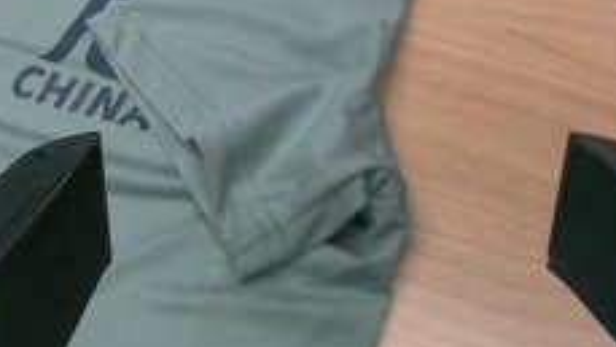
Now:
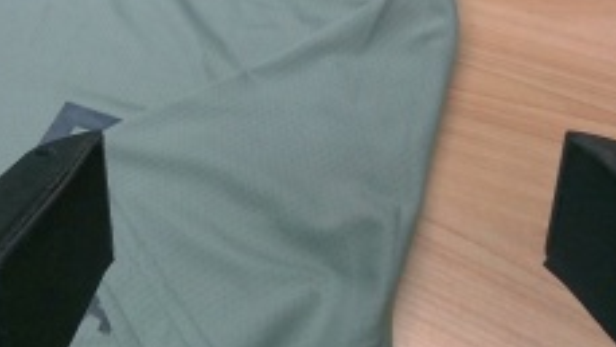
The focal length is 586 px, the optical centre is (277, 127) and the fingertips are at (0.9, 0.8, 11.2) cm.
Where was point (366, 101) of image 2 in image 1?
out of view
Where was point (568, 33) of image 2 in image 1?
out of view
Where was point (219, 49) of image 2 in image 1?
out of view
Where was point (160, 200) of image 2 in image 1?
[186, 36]
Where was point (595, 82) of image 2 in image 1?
out of view
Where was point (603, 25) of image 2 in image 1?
out of view
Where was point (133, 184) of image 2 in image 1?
[161, 29]
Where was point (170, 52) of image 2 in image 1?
out of view
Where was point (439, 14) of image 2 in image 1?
out of view
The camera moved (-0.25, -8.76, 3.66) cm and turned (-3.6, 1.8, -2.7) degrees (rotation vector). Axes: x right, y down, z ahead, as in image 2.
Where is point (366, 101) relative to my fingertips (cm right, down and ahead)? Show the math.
Same point in image 1: out of view, so can't triangulate
Depth by eye ≈ 23.8 cm
Right of the camera = (x − centre x) × depth / focal length = (366 − 277) × 23.8 / 586 = 3.6 cm
Down from the camera = (y − centre y) × depth / focal length = (101 − 127) × 23.8 / 586 = -1.1 cm
From the fingertips = (right, down, depth) − fingertips = (3.6, -1.1, 23.8) − (0.9, 0.8, 11.2) = (2.7, -1.9, 12.6) cm
If I closed now, would that point be between the fingertips? no
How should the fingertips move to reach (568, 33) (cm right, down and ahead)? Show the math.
Same point in image 1: out of view, so can't triangulate
Depth by eye ≈ 25.1 cm
Right of the camera ≈ 12.6 cm
Down from the camera ≈ -4.1 cm
From the fingertips = (right, down, depth) − fingertips = (12.6, -4.1, 25.1) − (0.9, 0.8, 11.2) = (11.7, -4.9, 13.9) cm
If I closed now, would that point be between the fingertips? no
